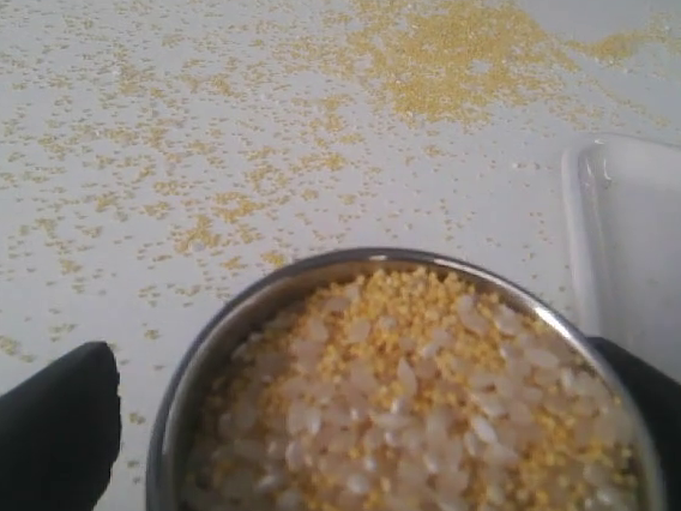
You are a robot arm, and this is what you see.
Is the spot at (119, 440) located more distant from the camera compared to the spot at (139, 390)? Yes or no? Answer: No.
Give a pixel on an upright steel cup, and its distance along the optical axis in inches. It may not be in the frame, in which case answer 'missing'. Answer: (194, 371), 3.5 inches
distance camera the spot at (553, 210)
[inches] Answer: It's about 9.2 inches away.
